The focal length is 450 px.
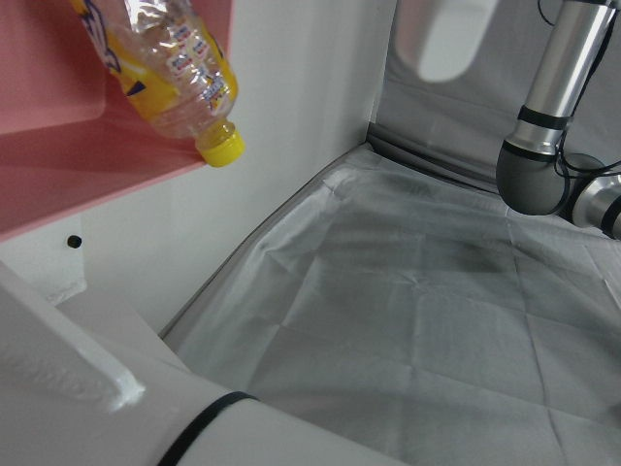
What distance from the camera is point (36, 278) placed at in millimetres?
336

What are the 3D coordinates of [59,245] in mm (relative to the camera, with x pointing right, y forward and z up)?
(-196, 348, -9)

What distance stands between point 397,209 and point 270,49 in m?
0.54

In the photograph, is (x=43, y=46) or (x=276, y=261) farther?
(x=276, y=261)

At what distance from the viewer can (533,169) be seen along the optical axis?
0.78 m

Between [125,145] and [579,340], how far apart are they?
28.72 inches

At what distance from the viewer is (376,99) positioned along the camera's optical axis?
1.31 metres

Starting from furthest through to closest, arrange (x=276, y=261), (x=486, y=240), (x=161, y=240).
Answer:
1. (x=486, y=240)
2. (x=276, y=261)
3. (x=161, y=240)

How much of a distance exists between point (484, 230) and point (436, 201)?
148 mm

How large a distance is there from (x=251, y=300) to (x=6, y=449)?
461mm

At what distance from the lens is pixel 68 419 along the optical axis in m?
0.20

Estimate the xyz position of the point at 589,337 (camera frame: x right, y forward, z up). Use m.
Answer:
(0.455, 0.732, -0.171)

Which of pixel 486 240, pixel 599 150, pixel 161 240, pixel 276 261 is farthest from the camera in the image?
pixel 599 150

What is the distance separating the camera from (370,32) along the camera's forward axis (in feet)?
3.43

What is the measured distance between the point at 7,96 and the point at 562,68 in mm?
743

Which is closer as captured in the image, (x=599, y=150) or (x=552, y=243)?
(x=552, y=243)

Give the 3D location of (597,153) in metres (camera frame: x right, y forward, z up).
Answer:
(0.728, 1.139, 0.202)

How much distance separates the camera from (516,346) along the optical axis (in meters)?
0.68

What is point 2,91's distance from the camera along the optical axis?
10.77 inches

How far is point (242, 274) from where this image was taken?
26.39 inches

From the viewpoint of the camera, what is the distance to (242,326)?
0.60 metres

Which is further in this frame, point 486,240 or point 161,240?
point 486,240

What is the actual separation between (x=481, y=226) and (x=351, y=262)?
1.364 ft
